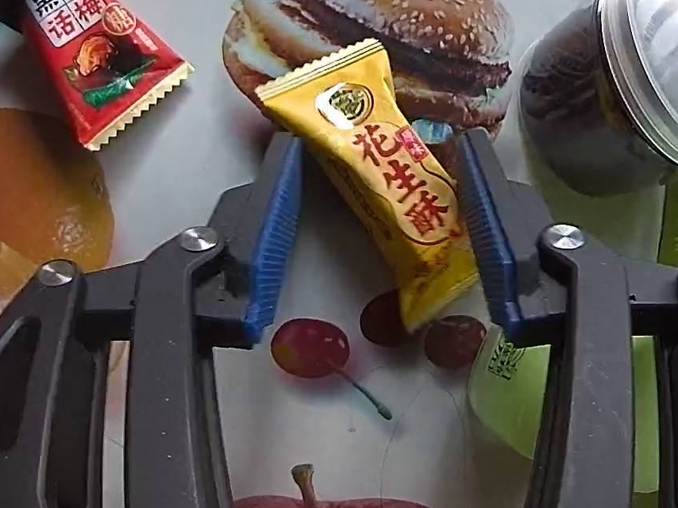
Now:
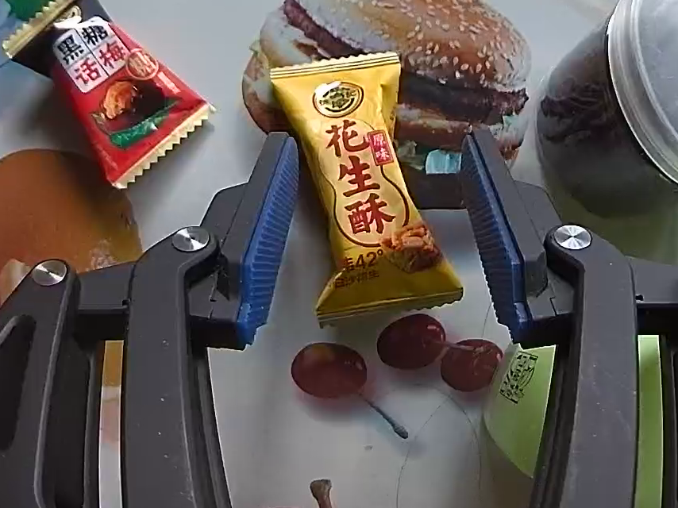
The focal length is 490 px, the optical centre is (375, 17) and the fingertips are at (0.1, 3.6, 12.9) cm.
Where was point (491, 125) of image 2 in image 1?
[475, 96]
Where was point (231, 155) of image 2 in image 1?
[209, 117]
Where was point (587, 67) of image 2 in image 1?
[576, 42]
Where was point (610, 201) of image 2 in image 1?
[593, 178]
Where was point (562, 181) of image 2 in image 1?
[544, 156]
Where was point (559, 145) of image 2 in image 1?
[541, 121]
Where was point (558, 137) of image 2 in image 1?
[540, 113]
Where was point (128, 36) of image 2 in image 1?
out of view
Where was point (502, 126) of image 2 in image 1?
[486, 98]
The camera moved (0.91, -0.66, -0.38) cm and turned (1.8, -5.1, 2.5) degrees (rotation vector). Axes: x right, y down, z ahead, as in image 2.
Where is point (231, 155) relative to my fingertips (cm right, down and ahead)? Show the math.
In image 1: (209, 117)
Lens distortion: small
Without the rotation = (209, 117) rotated by (-1.8, 5.1, -2.5) degrees = (260, 137)
Parallax in x = 260 - 231 = 29 px
Pixels from centre = 260 - 375 = -115 px
Depth = (focal length * move right - pixels from centre * move ahead) / parallax = (490 * 0.91 - (-115) * (-0.38)) / 29 = (445.9 - 43.7) / 29 = 402.2 / 29 = 13.9 cm
Right of the camera: about -4.3 cm
Down from the camera: about 4.2 cm
From the fingertips = (right, down, depth) - fingertips = (-4.3, 4.2, 13.9) - (0.1, 3.6, 12.9) = (-4.4, 0.6, 1.0) cm
Between the fingers? maybe
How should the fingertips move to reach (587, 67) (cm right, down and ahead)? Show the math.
In image 1: (576, 42)
Lens distortion: too large to triangulate
Estimated depth: about 14.0 cm
Right of the camera: about 6.5 cm
Down from the camera: about 1.5 cm
From the fingertips = (right, down, depth) - fingertips = (6.5, 1.5, 14.0) - (0.1, 3.6, 12.9) = (6.4, -2.1, 1.1) cm
Between the fingers? no
